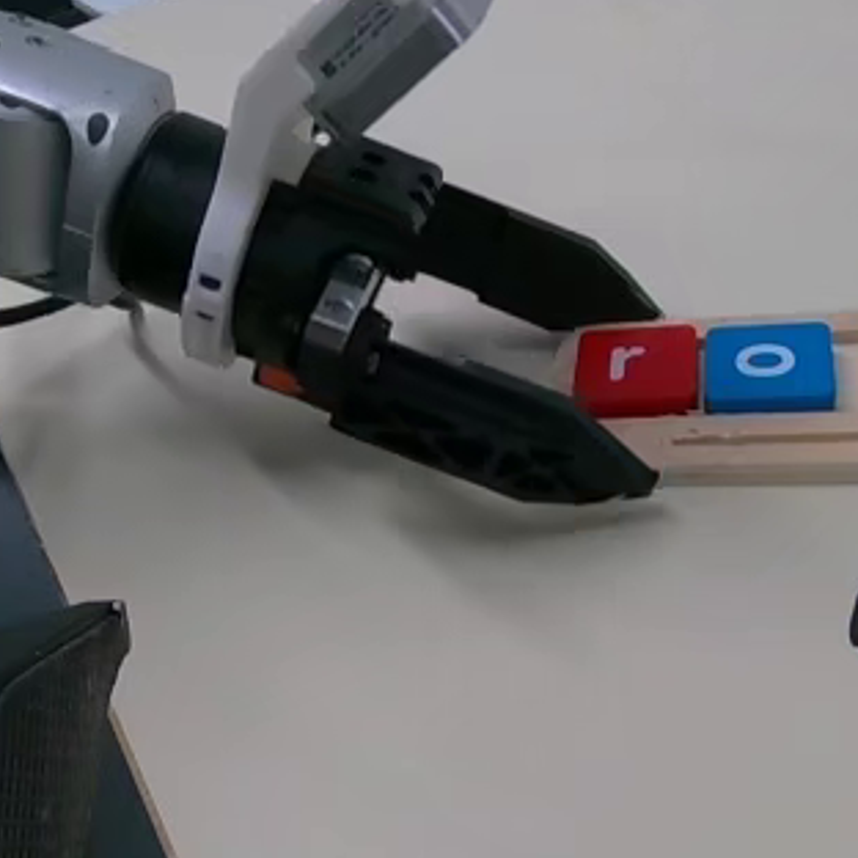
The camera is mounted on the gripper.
Question: Imagine arms parked at each side of the frame. Which arm, right or left, would need to stretch less to reach the red square tile near <633, 369>?
Answer: right

Question: If this photo were rotated 90 degrees counterclockwise, would the red square tile near <633, 369> end up below or above the blue block near <763, 367>?
Answer: below

Question: If a spotlight crossed the photo starting at the left edge, would it light the blue block near <763, 367> after or before lighting the centre?
Answer: after

